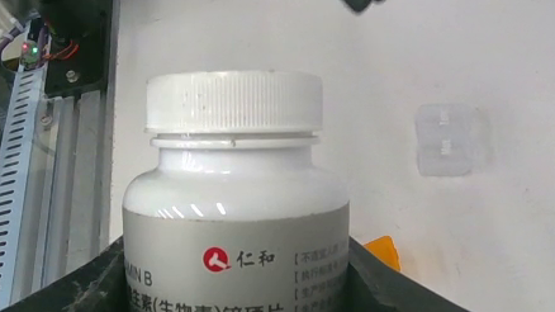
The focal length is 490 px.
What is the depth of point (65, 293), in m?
0.092
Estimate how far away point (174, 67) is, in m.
0.515
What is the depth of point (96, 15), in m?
0.558
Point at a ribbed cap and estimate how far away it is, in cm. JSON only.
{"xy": [200, 102], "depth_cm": 9.0}
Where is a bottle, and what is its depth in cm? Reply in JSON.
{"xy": [237, 226], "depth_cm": 8.8}
